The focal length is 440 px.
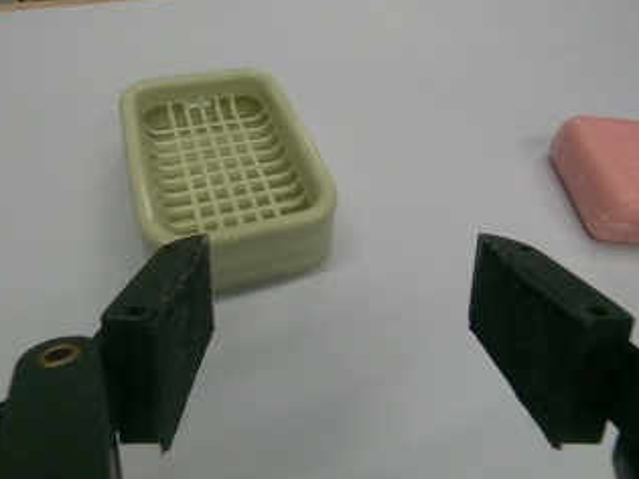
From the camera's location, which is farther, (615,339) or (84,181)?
(84,181)

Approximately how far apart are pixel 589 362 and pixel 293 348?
0.399ft

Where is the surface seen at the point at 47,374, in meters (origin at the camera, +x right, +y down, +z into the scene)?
(-0.039, 0.019, 0.060)

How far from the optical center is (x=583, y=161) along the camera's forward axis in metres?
0.241

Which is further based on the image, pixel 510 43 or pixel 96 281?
pixel 510 43

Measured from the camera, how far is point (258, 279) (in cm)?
19.2

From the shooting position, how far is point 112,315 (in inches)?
2.63

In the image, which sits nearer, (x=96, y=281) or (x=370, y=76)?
(x=96, y=281)

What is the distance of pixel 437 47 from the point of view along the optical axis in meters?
0.354

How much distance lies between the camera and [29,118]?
25.0 centimetres

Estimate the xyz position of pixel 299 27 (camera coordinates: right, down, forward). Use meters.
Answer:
(-0.017, -0.171, 0.354)

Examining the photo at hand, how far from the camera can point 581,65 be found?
1.172 feet

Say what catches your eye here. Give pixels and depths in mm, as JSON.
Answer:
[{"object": "soap dish", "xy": [228, 167], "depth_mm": 224}]

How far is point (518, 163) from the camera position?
269mm

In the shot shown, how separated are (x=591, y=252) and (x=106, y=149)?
10.37 inches

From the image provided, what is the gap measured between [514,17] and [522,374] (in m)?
0.416

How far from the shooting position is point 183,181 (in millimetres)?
208
